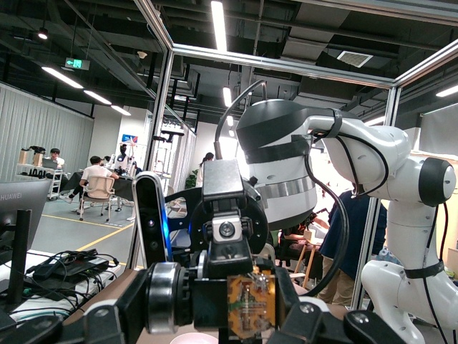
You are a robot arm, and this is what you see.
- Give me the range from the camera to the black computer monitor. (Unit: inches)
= 40
